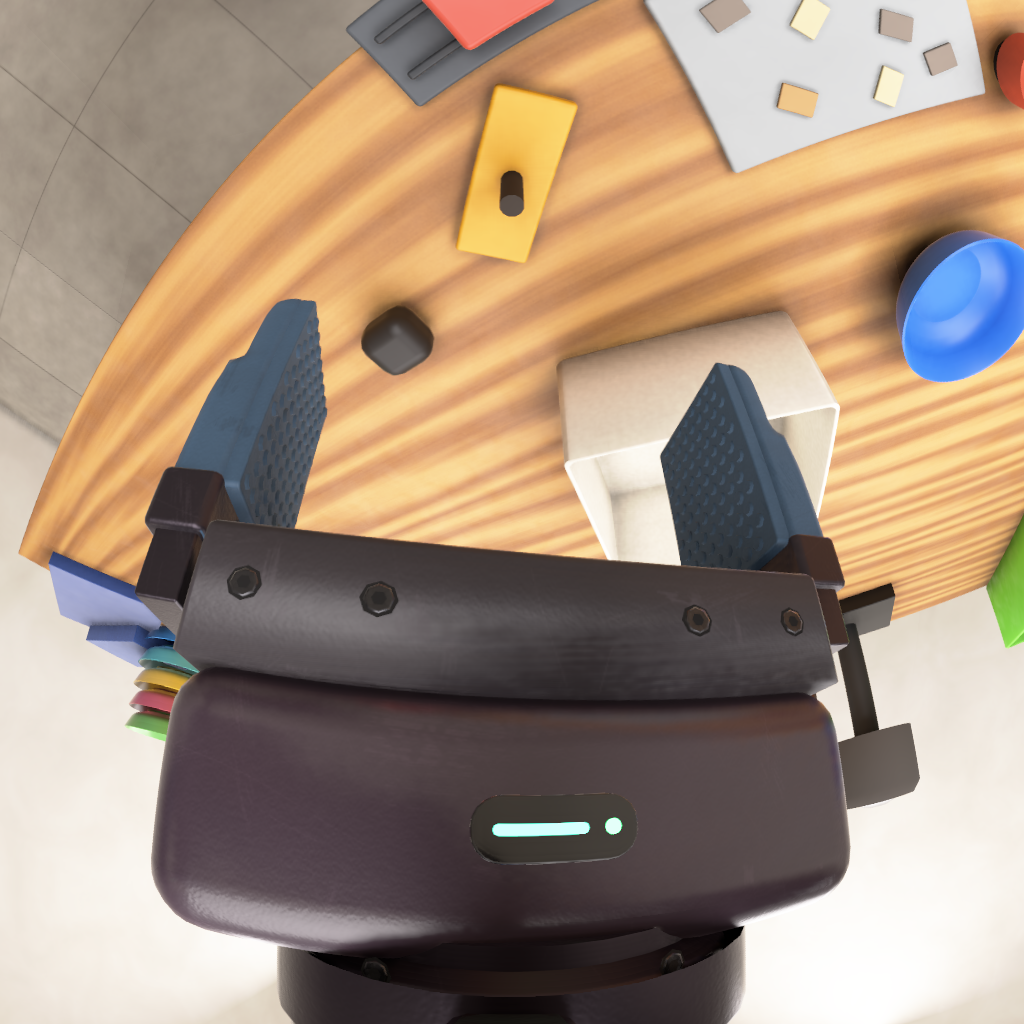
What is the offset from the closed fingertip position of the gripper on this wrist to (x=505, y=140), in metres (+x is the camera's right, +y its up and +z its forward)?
(-0.004, 0.189, 0.130)

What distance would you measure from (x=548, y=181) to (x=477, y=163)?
0.045 metres

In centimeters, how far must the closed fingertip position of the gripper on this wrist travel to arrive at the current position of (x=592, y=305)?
28.2

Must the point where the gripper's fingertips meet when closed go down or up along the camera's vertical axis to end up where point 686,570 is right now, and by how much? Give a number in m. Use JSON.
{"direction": "down", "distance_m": 0.041}

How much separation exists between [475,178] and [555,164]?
0.050 metres

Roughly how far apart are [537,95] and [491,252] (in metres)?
0.114

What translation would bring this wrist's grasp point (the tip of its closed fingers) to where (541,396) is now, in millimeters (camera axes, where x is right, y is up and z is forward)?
(26, 70, 327)

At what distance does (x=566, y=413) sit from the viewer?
0.382m

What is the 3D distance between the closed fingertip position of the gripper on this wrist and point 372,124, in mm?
255

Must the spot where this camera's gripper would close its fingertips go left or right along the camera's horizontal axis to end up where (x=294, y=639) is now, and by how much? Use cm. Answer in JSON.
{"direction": "left", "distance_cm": 2.6}

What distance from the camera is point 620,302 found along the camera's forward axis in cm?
37.0

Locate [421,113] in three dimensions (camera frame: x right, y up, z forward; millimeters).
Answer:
(-54, 240, 249)

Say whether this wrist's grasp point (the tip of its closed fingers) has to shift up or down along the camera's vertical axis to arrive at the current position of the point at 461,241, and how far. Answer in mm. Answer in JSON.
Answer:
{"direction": "up", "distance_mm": 148}

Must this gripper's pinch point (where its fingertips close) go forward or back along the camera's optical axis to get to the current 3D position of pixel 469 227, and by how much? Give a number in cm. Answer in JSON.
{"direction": "forward", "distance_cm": 18.1}

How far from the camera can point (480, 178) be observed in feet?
0.916

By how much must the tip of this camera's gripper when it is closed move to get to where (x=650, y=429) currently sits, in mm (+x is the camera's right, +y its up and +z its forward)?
(94, 24, 218)

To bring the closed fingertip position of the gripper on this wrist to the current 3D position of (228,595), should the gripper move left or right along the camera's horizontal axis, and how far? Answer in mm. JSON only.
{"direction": "left", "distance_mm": 36}

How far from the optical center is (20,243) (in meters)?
0.858

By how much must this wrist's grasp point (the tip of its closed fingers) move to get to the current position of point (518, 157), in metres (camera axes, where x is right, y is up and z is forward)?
(0.004, 0.182, 0.140)

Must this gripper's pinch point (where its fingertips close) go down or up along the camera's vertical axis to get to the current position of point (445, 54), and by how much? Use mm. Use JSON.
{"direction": "up", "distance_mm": 217}
